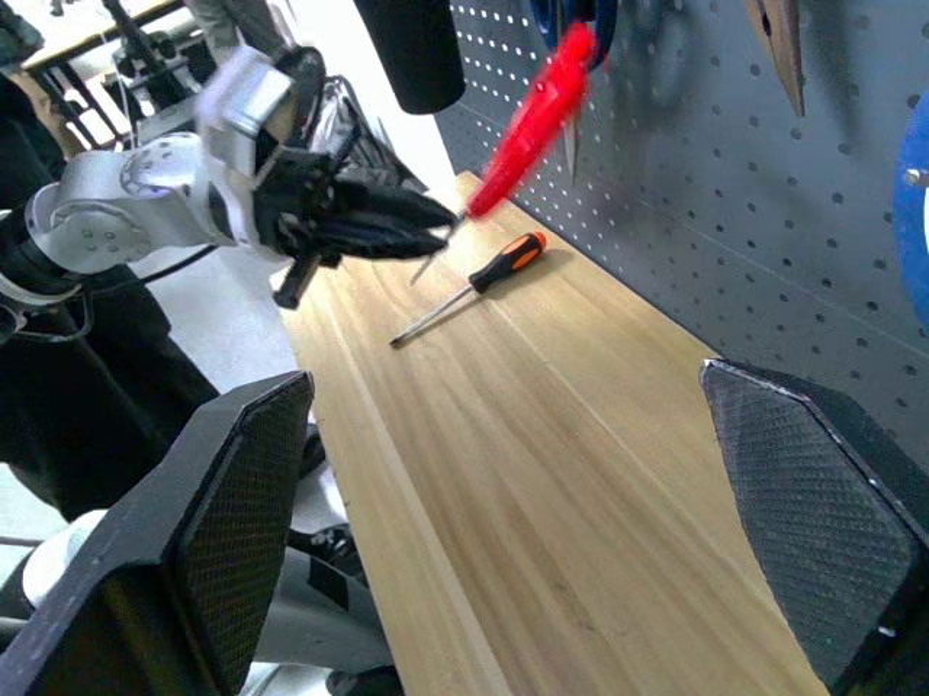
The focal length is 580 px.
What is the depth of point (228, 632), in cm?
6.8
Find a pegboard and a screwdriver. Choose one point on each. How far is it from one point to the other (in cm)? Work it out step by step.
Pegboard: at (736, 210), depth: about 33.7 cm
Screwdriver: at (524, 250), depth: about 54.8 cm
Difference in the image plane: about 10.1 cm
Depth difference = 54.8 - 33.7 = 21.1 cm
Total distance = sqrt(difference in the image plane^2 + depth difference^2) = sqrt(10.1^2 + 21.1^2) = 23.4 cm
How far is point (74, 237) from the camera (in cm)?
35.1
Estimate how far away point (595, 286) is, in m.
0.50
